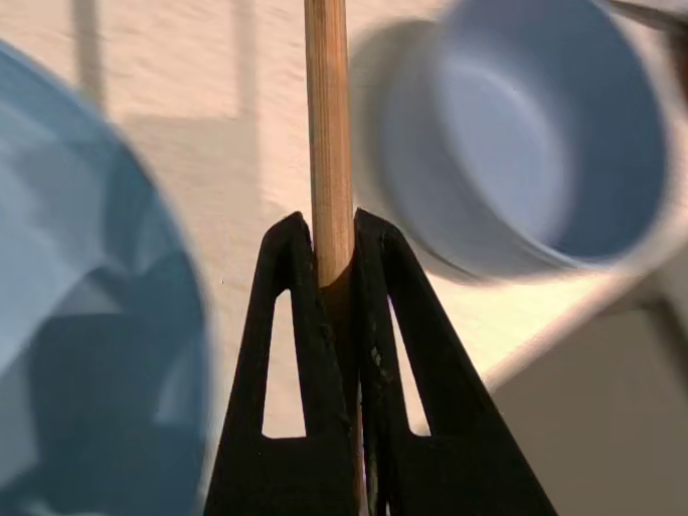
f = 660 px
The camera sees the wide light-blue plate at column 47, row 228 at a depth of 0.197 m.
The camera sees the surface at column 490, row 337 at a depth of 0.289 m.
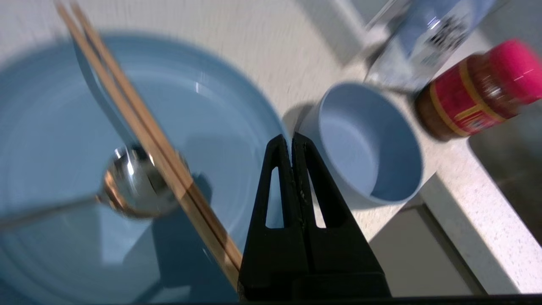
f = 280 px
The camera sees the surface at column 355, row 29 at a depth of 0.336 m.
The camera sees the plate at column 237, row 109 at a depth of 0.256 m.
